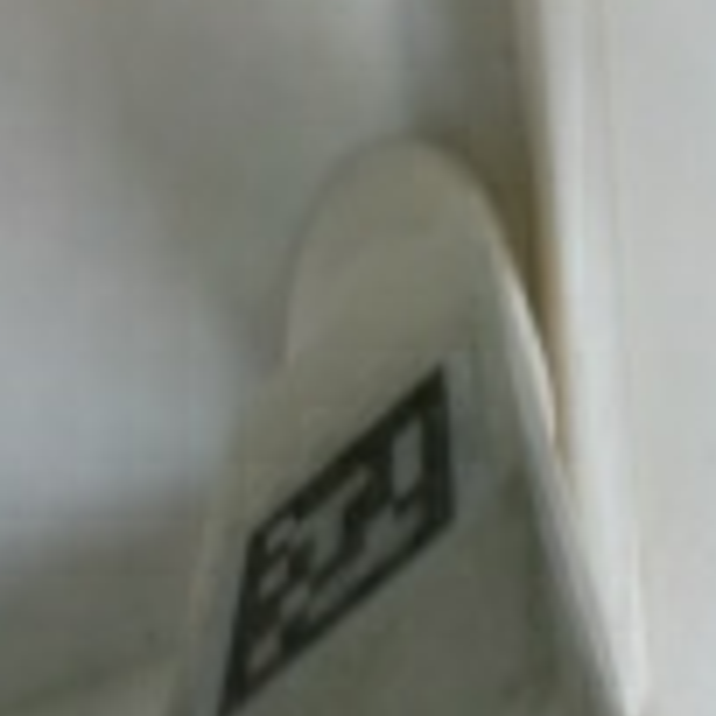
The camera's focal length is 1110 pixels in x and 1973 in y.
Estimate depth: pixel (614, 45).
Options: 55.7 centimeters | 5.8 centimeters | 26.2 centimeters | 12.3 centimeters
12.3 centimeters
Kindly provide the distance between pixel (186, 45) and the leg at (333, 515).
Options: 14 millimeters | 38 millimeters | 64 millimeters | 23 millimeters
64 millimeters
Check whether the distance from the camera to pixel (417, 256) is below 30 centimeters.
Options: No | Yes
Yes
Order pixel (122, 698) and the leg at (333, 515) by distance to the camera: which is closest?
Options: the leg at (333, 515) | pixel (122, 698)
the leg at (333, 515)
